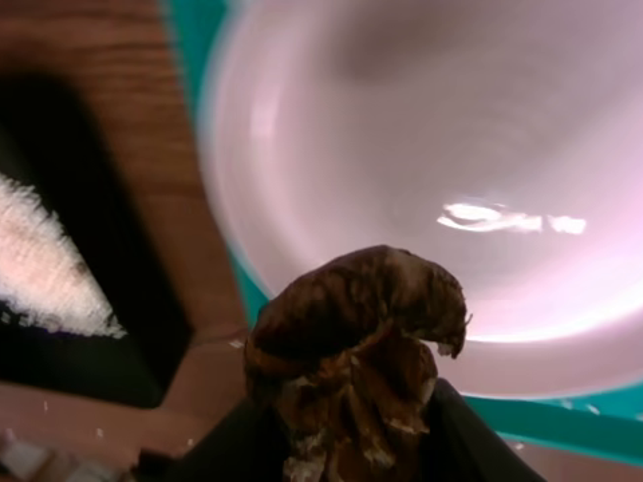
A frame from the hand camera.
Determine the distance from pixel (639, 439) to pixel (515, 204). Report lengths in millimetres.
135 mm.
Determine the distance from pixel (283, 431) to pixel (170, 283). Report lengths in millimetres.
191 mm.
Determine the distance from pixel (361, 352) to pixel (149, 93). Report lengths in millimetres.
153 mm.
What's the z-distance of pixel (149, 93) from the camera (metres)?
0.180 m.
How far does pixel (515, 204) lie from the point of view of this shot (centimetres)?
15.1 cm.
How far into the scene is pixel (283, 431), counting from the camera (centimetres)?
7.4 cm.
